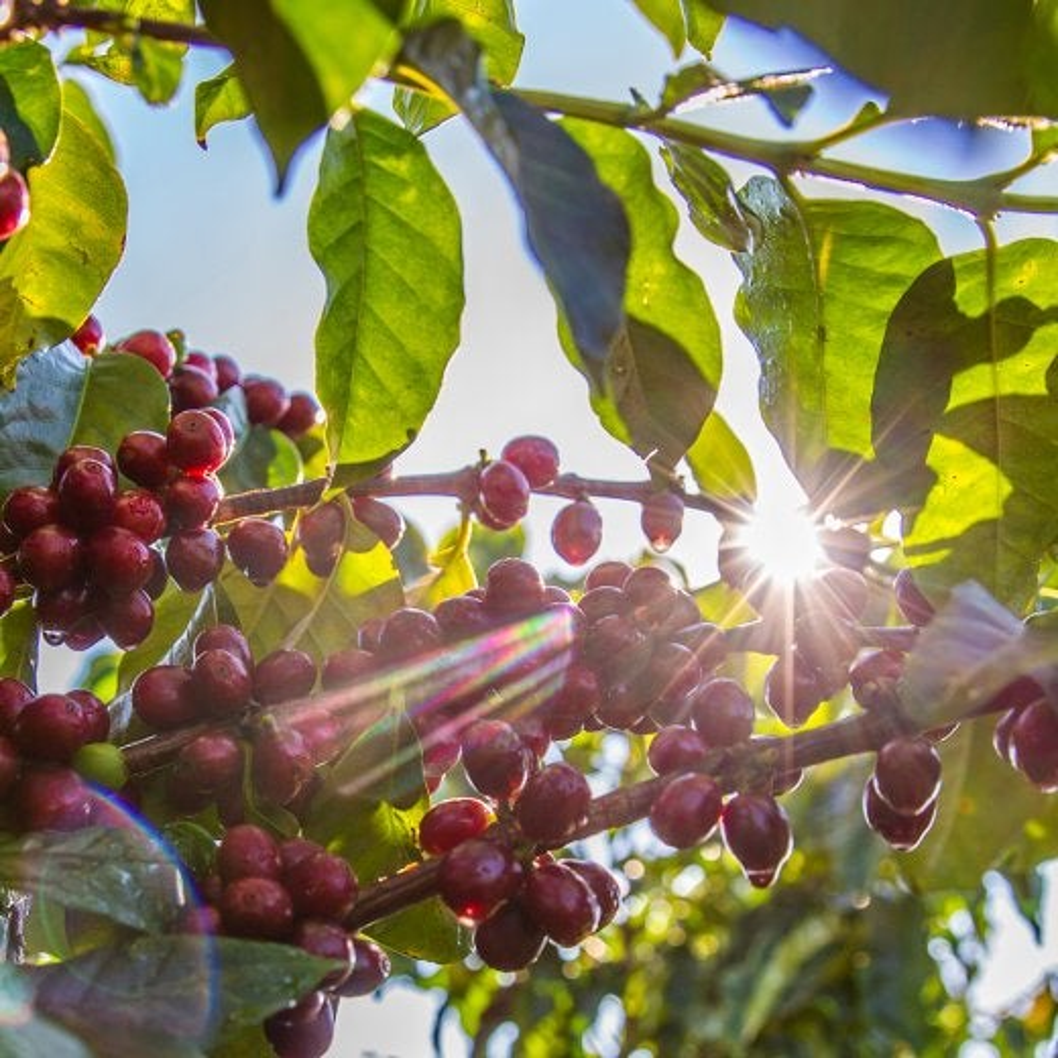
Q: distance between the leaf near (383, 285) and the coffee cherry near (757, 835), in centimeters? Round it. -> approx. 13 cm
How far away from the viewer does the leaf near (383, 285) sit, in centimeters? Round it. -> approx. 46 cm
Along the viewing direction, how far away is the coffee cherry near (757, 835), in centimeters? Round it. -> approx. 42 cm
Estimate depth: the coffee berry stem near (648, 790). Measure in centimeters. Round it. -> approx. 41 cm
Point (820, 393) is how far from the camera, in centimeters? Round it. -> approx. 47 cm
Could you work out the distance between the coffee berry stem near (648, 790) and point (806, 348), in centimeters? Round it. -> approx. 10 cm
